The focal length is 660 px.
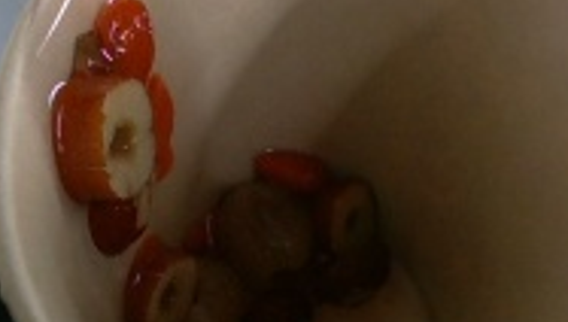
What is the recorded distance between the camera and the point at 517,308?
0.097 m

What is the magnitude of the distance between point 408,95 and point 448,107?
0.033 ft

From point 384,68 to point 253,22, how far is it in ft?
0.084

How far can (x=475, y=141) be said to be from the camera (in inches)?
4.26

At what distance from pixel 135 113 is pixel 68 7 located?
0.018m

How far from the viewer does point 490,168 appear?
0.106m

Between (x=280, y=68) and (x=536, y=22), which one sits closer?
(x=536, y=22)

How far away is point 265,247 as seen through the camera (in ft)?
0.406

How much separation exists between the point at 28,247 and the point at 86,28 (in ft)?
0.101

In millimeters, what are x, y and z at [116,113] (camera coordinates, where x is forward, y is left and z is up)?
(86, 22, 6)

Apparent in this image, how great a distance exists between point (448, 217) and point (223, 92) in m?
0.047

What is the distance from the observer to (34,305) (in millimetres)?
63

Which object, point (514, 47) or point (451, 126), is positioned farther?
point (451, 126)

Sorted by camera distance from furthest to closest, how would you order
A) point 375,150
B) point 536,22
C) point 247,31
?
point 375,150 → point 247,31 → point 536,22

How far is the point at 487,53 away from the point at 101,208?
0.196 feet

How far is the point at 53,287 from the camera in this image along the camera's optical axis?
0.071 meters

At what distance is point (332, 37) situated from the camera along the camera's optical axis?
0.393ft

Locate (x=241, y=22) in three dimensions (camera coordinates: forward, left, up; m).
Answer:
(0.112, 0.007, 0.024)

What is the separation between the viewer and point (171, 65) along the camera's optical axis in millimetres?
105

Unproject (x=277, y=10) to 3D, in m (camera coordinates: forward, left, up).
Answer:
(0.112, 0.001, 0.026)

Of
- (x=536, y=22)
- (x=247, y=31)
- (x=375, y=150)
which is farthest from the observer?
(x=375, y=150)

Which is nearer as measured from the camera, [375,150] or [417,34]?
[417,34]

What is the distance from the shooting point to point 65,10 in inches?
3.12
